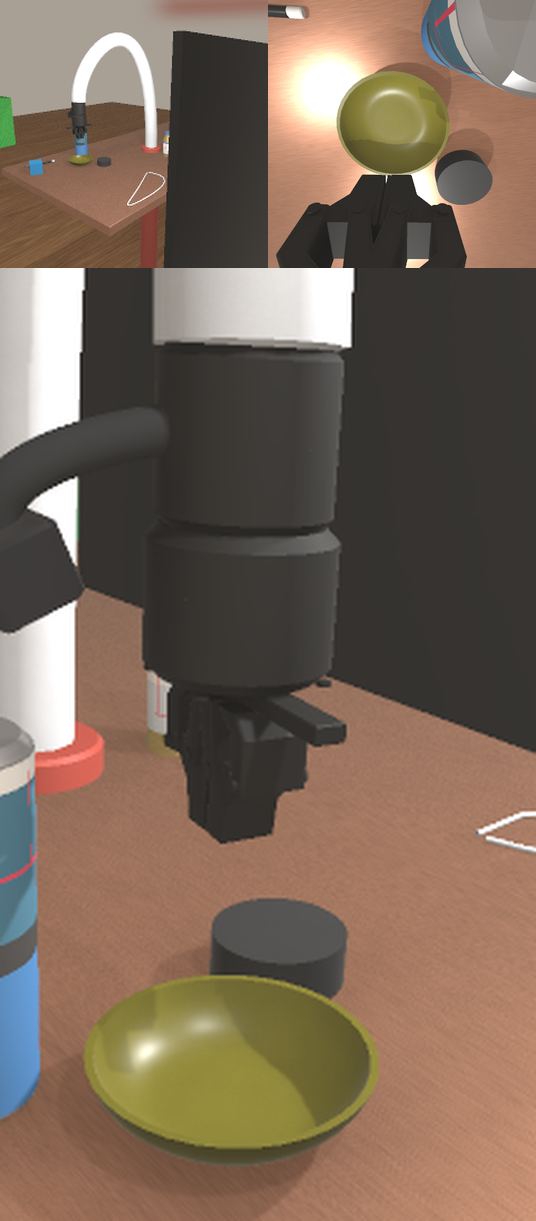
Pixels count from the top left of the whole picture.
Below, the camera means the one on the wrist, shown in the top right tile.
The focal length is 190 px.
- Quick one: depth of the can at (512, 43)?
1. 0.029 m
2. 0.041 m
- 2
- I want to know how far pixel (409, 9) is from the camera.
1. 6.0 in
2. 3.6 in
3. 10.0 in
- 1
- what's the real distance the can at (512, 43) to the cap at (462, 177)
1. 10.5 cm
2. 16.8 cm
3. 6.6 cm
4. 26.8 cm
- 2
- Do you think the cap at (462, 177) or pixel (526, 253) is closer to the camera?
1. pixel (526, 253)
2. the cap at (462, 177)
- 2
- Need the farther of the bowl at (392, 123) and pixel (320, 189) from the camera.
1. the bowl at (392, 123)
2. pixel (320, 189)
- 2
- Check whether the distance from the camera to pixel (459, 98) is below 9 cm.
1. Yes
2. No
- 2
